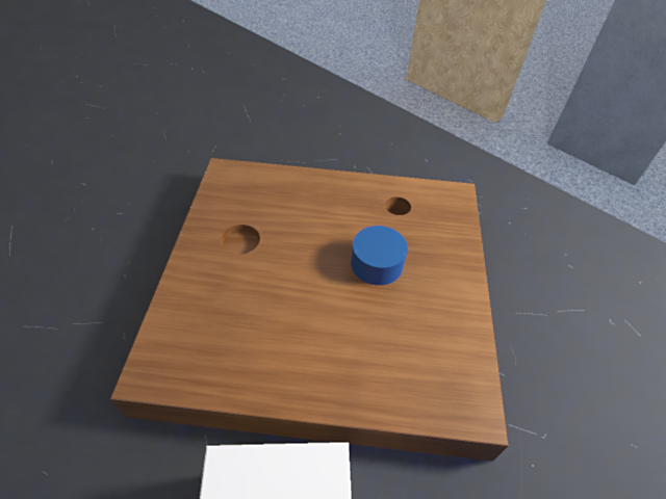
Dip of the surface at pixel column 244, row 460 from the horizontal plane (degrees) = 0°
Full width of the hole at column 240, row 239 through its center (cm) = 2.7 cm
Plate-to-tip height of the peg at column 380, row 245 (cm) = 1.9 cm
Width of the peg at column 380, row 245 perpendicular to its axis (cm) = 3.5 cm
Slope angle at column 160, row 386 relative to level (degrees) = 0°
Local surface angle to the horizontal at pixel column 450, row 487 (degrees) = 0°
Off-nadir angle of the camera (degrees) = 40°
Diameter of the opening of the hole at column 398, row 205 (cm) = 2.0 cm
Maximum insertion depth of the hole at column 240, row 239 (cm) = 0.8 cm
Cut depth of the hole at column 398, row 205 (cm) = 1.5 cm
